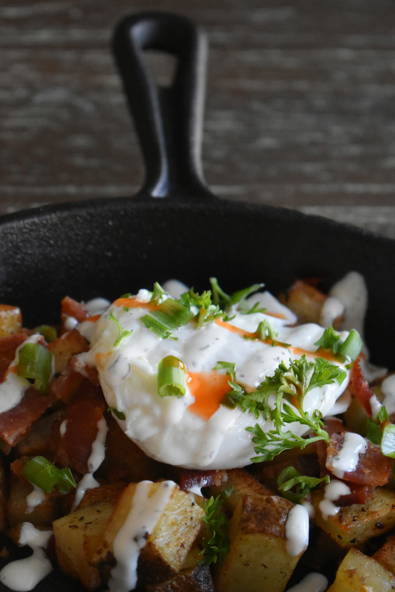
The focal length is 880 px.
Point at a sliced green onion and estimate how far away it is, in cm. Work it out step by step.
Pixel: (48, 475)
Edge pixels: (24, 466), (76, 486)
Size in pixels = √((76 − 24)² + (486 − 466)²) = 56 px
True size ≈ 1.5 cm
Distance from the camera = focal length × true size / size in pixels = 880 × 1.5 / 56 = 23.6 cm
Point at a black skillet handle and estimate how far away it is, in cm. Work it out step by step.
Pixel: (169, 104)
Edge pixels: (153, 12), (180, 196)
Size in pixels = √((180 − 153)² + (196 − 12)²) = 186 px
True size ≈ 6.6 cm
Distance from the camera = focal length × true size / size in pixels = 880 × 6.6 / 186 = 31.2 cm
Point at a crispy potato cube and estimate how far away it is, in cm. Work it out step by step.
Pixel: (160, 539)
Edge pixels: (95, 565), (203, 511)
Size in pixels = √((203 − 95)² + (565 − 511)²) = 121 px
True size ≈ 2.9 cm
Distance from the camera = focal length × true size / size in pixels = 880 × 2.9 / 121 = 21.1 cm
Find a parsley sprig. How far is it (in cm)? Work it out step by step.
Pixel: (282, 411)
Edge pixels: (251, 460), (327, 361)
Size in pixels = √((327 − 251)² + (460 − 361)²) = 125 px
True size ≈ 3.3 cm
Distance from the camera = focal length × true size / size in pixels = 880 × 3.3 / 125 = 23.2 cm
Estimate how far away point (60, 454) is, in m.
0.234
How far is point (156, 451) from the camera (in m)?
0.225
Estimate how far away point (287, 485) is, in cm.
22.7
